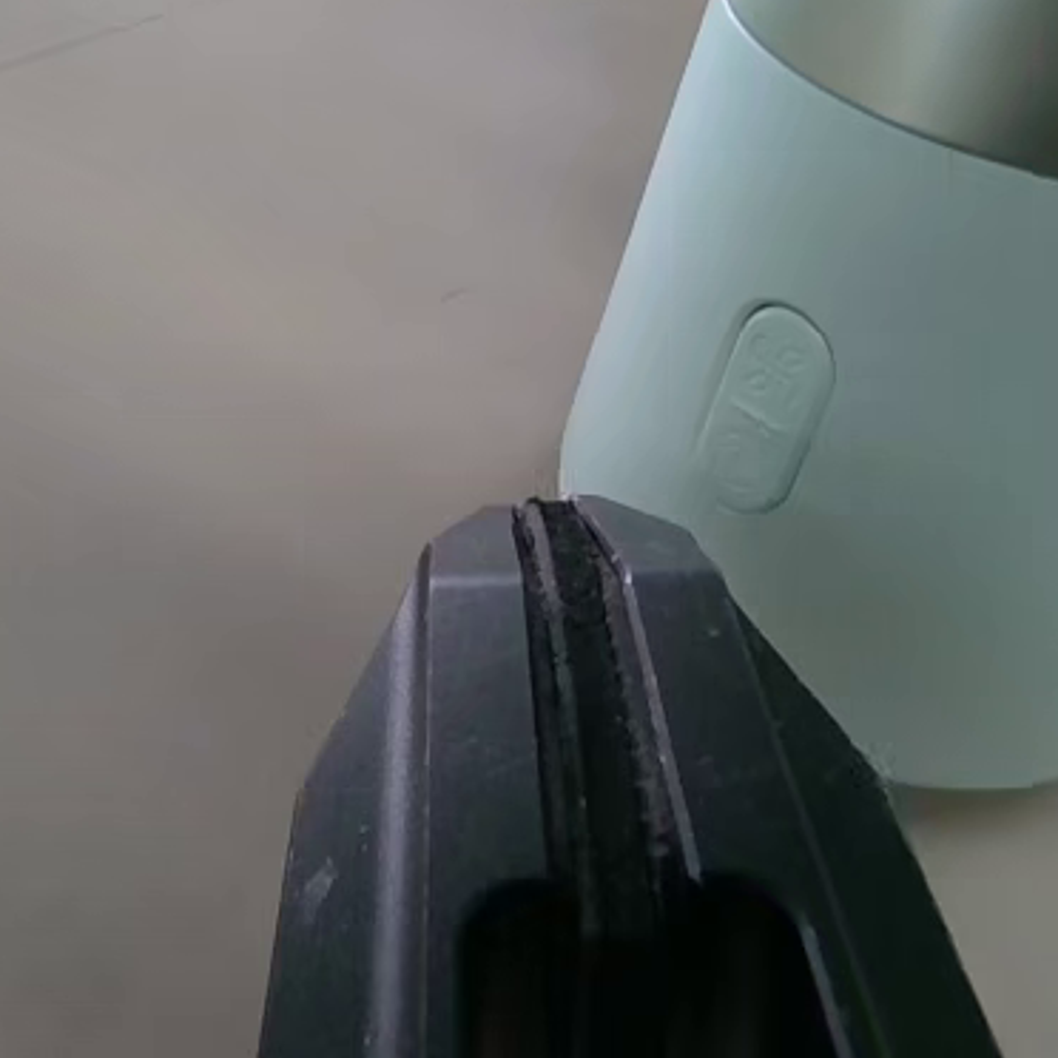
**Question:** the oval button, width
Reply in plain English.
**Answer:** 1 cm, roughly.

